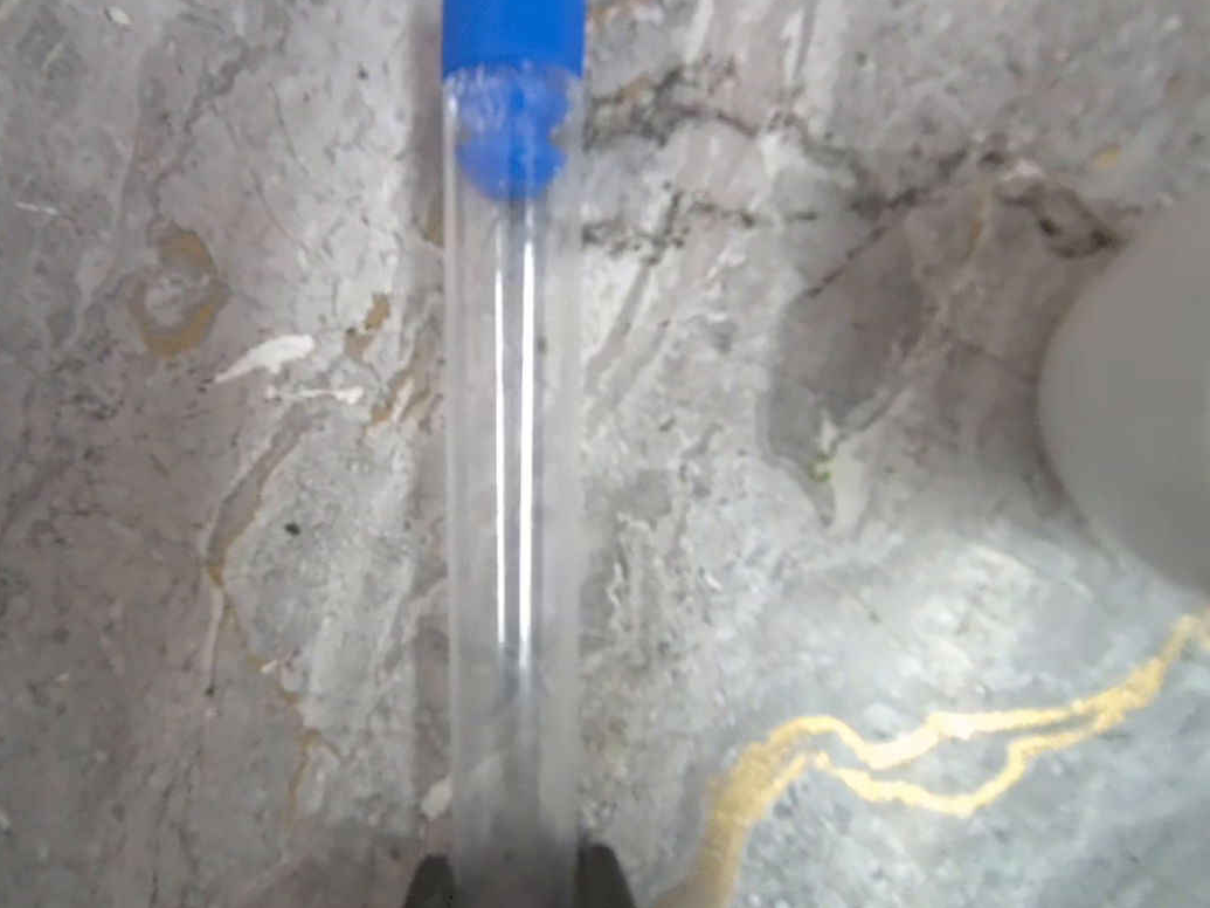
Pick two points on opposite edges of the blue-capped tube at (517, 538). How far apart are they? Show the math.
Physical size ≈ 1.6 cm
Edge pixels: (447, 538), (579, 538)
Size in the image = 579 - 447 = 132 px
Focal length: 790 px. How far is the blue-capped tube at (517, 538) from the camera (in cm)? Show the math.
Depth = focal length × physical size / size in the image = 790 × 1.6 / 132 = 9.6 cm
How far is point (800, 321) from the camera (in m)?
0.091
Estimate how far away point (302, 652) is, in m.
0.099
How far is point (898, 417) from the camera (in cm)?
9.1
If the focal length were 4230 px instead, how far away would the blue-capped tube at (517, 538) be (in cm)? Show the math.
Depth = focal length × physical size / size in the image = 4230 × 1.6 / 132 = 51.3 cm
